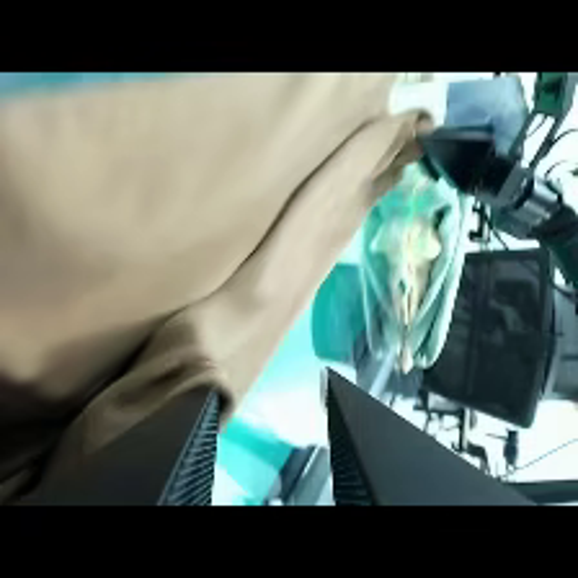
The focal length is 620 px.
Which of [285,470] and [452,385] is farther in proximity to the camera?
[452,385]

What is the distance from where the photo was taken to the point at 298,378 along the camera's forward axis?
0.580m

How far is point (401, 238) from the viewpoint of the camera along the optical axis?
91.1 cm

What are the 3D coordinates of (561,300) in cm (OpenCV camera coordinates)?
(79.1, 0.4, 168.0)

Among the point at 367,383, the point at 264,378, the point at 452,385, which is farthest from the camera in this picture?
the point at 452,385

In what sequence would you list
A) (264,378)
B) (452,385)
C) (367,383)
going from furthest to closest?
(452,385) → (367,383) → (264,378)

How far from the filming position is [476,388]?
1.794 metres

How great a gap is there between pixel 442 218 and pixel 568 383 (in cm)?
104.1

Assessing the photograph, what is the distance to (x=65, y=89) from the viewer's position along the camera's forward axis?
0.815 feet

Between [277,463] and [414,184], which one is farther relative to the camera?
[414,184]

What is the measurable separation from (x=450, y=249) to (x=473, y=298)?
0.927 m

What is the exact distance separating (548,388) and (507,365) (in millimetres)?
122

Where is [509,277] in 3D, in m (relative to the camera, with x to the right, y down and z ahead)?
(0.673, -0.061, 1.736)

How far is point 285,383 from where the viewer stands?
548mm

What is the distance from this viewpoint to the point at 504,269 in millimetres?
1742

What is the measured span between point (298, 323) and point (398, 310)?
1.498 ft

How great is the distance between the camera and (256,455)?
20.02 inches

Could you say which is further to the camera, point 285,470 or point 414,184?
point 414,184

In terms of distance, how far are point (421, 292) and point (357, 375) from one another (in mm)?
241

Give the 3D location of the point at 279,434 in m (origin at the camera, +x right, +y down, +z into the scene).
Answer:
(0.009, 0.122, 0.555)

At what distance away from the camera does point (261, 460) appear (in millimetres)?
523

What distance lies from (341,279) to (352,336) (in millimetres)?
94

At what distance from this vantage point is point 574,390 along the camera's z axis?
169.8 cm
